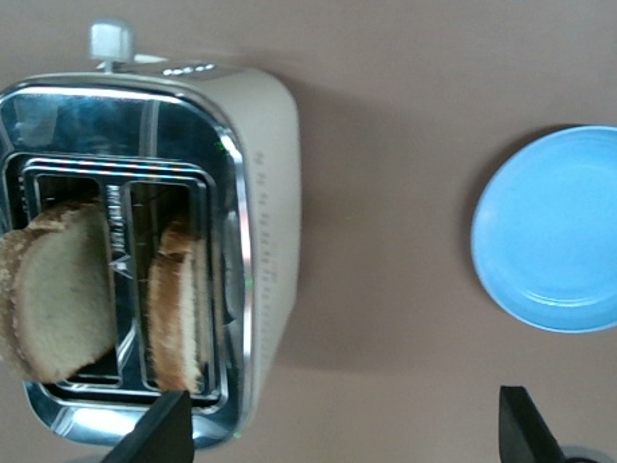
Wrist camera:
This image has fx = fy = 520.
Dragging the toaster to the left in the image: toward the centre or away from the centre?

Away from the centre.

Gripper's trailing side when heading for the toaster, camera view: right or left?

Right.

